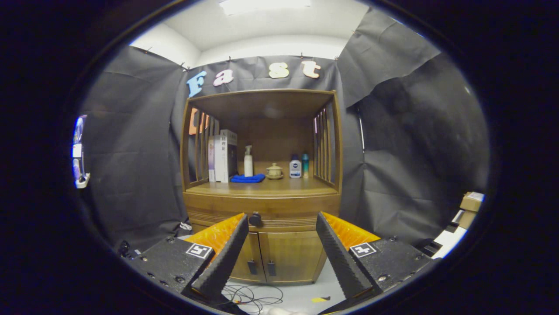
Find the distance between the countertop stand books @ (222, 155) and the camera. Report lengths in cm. 58.9
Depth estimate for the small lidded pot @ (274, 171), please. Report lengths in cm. 68.4
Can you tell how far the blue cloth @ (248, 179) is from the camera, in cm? 61.7
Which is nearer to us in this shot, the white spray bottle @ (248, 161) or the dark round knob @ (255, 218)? dark round knob
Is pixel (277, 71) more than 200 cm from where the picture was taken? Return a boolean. False
